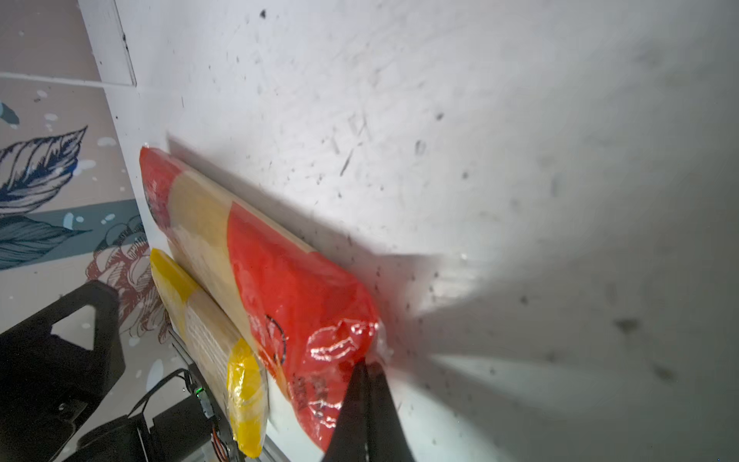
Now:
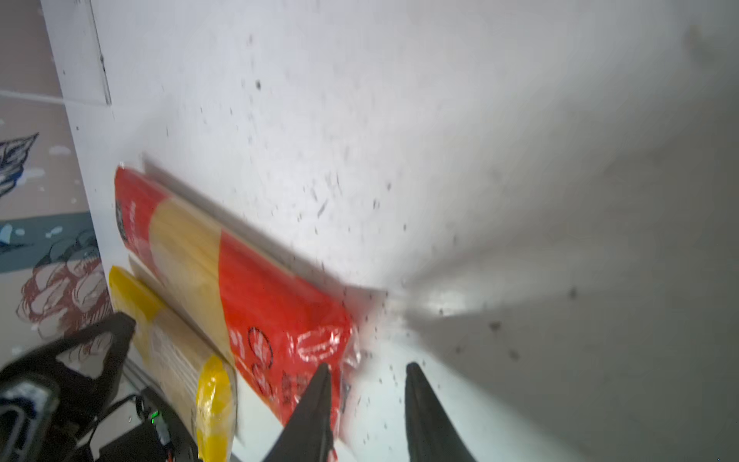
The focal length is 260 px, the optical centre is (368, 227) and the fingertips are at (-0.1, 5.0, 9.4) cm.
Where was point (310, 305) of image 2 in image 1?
[329, 290]
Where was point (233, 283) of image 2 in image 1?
[244, 262]
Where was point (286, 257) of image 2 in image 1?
[306, 230]
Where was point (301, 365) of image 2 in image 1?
[316, 365]
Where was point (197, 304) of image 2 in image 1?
[218, 285]
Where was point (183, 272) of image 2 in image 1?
[201, 251]
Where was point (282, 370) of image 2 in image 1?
[294, 370]
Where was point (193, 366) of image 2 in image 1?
[222, 349]
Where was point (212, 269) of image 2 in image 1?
[223, 246]
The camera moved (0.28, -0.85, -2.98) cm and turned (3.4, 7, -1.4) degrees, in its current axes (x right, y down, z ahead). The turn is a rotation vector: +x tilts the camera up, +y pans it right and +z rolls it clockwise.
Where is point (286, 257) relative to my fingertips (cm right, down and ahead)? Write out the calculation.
Match in image 1: (306, 230)
Lens distortion: small
Corrected for the turn = (306, 230) rotated by (-3.4, -7, 1.4) degrees = (271, 244)
Parallax in x = 271 - 286 = -15 px
Pixels from centre = 271 - 368 = -97 px
Depth = (focal length * move right - pixels from centre * move ahead) / parallax = (260 * 0.28 - (-97) * (-2.98)) / (-15) = (72.8 - 289.06) / (-15) = -216.26 / (-15) = 14.4 cm
Right of the camera = (x - centre x) * depth / focal length = (286 - 368) * 14.4 / 260 = -4.5 cm
Down from the camera = (y - centre y) * depth / focal length = (257 - 227) * 14.4 / 260 = 1.7 cm
From the fingertips = (right, down, depth) - fingertips = (-4.5, 1.7, 14.4) - (-0.1, 5.0, 9.4) = (-4.4, -3.3, 5.0) cm
Between the fingers? no
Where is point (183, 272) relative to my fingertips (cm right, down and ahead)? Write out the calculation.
Match in image 1: (201, 251)
Lens distortion: small
Corrected for the turn = (201, 251) rotated by (-3.4, -7, 1.4) degrees = (150, 265)
Parallax in x = 150 - 183 = -33 px
Pixels from centre = 150 - 368 = -218 px
Depth = (focal length * move right - pixels from centre * move ahead) / parallax = (260 * 0.28 - (-218) * (-2.98)) / (-33) = (72.8 - 649.64) / (-33) = -576.84 / (-33) = 17.5 cm
Right of the camera = (x - centre x) * depth / focal length = (183 - 368) * 17.5 / 260 = -12.5 cm
Down from the camera = (y - centre y) * depth / focal length = (272 - 227) * 17.5 / 260 = 3.0 cm
From the fingertips = (right, down, depth) - fingertips = (-12.5, 3.0, 17.5) - (-0.1, 5.0, 9.4) = (-12.4, -2.0, 8.1) cm
Between the fingers? no
